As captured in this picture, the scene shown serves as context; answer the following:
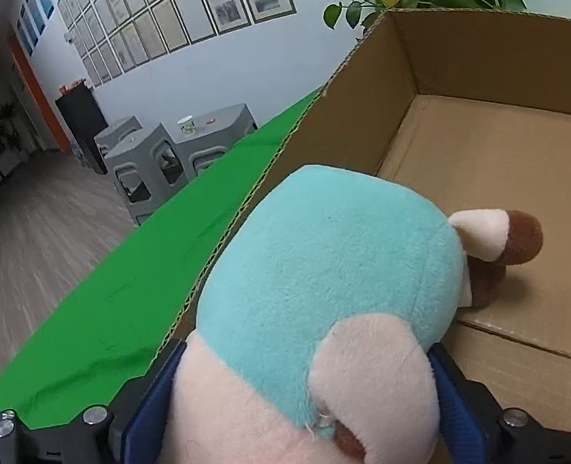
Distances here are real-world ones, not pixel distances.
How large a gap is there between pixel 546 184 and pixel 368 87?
117mm

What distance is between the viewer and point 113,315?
304mm

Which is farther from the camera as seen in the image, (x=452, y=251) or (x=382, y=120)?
(x=382, y=120)

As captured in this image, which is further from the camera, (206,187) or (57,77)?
(57,77)

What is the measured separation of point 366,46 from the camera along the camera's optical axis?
7.17 inches

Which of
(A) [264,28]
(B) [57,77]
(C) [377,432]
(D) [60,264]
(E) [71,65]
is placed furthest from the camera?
(B) [57,77]

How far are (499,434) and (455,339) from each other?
8.4 centimetres

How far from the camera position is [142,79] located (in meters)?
1.96

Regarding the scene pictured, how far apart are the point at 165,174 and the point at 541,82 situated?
5.538 ft

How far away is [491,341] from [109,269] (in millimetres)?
383

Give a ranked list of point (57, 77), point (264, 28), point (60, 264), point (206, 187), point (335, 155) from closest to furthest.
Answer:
point (335, 155) < point (206, 187) < point (264, 28) < point (60, 264) < point (57, 77)

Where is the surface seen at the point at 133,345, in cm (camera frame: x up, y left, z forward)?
(-9.5, 13.0, 26.6)

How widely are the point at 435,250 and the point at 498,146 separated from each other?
0.13m

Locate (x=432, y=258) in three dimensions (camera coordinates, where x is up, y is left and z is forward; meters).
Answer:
(-0.008, -0.043, 0.096)

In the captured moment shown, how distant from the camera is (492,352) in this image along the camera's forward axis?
0.420 ft

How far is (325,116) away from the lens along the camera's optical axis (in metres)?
0.17

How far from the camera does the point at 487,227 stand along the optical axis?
10.8cm

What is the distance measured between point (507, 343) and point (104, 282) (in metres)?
0.38

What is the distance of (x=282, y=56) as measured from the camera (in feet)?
4.06

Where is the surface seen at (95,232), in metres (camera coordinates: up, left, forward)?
(0.010, 1.279, 2.096)

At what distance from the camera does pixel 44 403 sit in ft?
0.80

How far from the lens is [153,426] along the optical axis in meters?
0.08

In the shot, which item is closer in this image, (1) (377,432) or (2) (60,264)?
(1) (377,432)
